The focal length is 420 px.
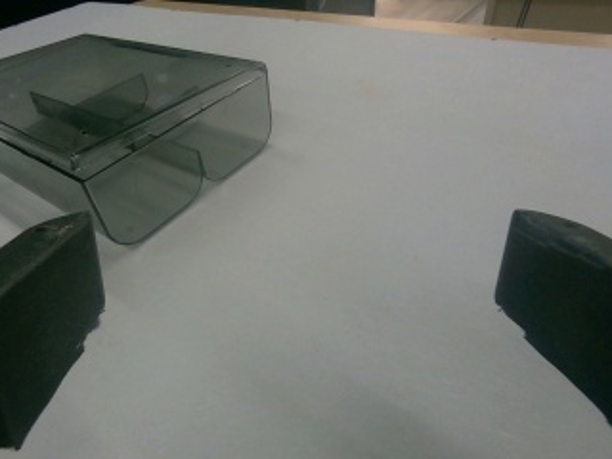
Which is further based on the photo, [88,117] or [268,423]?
[88,117]

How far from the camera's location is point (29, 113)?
0.20 m

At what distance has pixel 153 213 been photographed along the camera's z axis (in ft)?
0.65

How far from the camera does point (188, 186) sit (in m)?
0.21

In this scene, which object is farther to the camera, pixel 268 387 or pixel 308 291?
pixel 308 291

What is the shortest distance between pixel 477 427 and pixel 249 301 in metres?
0.09

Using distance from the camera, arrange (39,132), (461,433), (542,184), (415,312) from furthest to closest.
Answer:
(542,184) > (39,132) > (415,312) > (461,433)

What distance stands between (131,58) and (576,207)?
25.7 cm

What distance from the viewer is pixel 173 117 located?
19.1 cm

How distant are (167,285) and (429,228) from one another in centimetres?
11.9

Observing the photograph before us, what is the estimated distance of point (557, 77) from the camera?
0.31 m

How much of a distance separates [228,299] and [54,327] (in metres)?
0.10

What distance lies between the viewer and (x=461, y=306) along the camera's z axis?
0.527ft

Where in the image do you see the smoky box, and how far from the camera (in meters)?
(102,115), 0.190 meters

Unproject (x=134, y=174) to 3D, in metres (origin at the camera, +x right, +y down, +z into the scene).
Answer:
(-0.078, -0.025, 0.182)

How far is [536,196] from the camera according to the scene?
0.21 meters

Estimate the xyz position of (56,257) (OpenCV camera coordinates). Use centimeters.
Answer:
(-4.4, 0.5, 6.9)

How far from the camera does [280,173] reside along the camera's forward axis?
0.23 m
